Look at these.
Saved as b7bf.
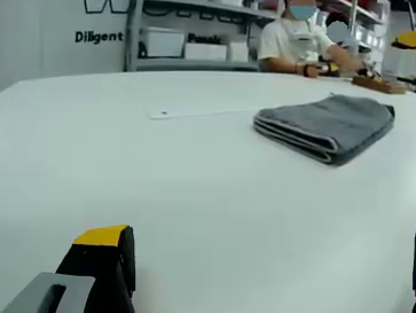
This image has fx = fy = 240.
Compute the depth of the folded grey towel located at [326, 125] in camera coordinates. About 32 centimetres.
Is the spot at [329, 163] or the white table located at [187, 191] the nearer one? The white table located at [187, 191].
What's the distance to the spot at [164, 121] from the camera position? About 40 centimetres.
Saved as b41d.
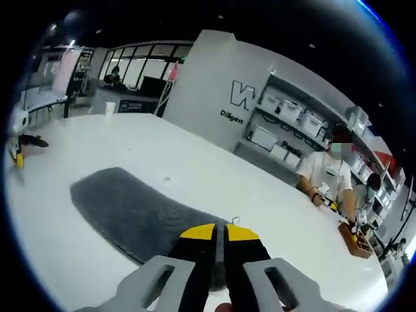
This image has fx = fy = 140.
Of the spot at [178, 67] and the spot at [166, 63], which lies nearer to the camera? The spot at [178, 67].
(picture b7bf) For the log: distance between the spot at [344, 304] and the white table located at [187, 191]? About 16 centimetres.
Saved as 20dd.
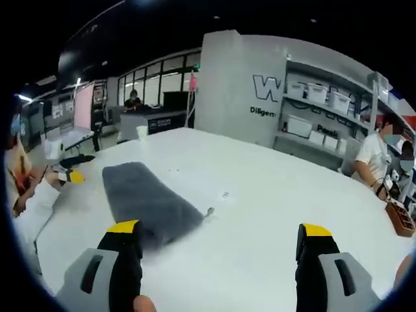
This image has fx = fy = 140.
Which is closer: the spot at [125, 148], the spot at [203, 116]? The spot at [125, 148].
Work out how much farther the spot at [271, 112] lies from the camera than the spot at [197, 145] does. About 148 centimetres.
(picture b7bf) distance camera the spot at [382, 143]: About 34 centimetres.
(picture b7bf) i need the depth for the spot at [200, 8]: About 236 centimetres.
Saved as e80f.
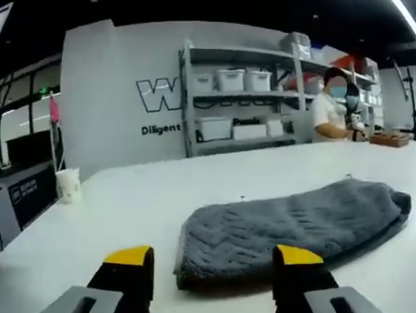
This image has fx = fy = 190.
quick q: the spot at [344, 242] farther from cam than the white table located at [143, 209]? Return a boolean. False
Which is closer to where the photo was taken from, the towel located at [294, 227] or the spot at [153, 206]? The towel located at [294, 227].
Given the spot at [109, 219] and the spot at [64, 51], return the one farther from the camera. The spot at [64, 51].
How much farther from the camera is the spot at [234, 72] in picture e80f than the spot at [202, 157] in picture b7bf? 178 centimetres.
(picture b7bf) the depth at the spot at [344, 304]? About 11 centimetres.
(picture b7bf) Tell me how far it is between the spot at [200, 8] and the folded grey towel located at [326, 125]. About 260 centimetres.
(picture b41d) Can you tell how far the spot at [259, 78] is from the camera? About 218 centimetres.
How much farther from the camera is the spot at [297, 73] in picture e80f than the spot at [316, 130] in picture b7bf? 200 centimetres.
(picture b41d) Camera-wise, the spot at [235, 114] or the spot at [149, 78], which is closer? The spot at [235, 114].
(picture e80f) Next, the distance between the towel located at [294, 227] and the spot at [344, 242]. About 7 centimetres.
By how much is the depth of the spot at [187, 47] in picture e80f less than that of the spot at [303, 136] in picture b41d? 29 centimetres.
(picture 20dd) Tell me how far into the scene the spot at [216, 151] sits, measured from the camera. About 73 centimetres.
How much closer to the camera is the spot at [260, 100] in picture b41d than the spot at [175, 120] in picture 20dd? 36 centimetres.
